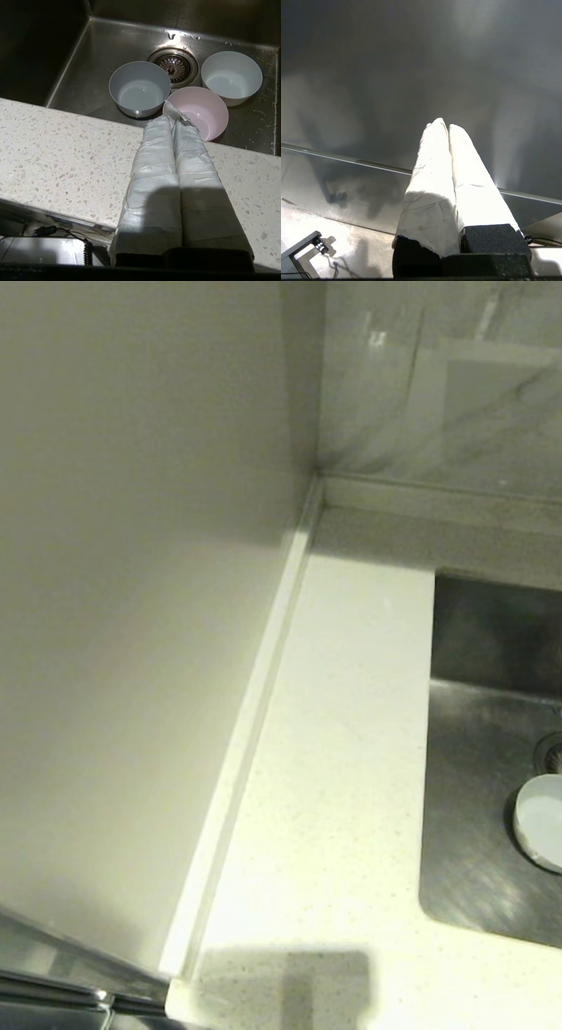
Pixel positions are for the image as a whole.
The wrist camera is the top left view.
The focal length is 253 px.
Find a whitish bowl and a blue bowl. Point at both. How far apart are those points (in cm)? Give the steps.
Whitish bowl: pixel (232, 76), depth ≈ 53.5 cm
Blue bowl: pixel (139, 88), depth ≈ 53.0 cm
Gap across the image ≈ 19.9 cm
Depth gap = 53.5 - 53.0 = 0.5 cm
Distance = √(gap across the image² + depth gap²) = √(19.9² + 0.5²) = 19.9 cm
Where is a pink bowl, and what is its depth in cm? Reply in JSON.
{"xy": [198, 110], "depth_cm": 49.0}
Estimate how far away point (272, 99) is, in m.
0.516
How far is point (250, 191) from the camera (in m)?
0.208
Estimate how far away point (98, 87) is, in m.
0.533
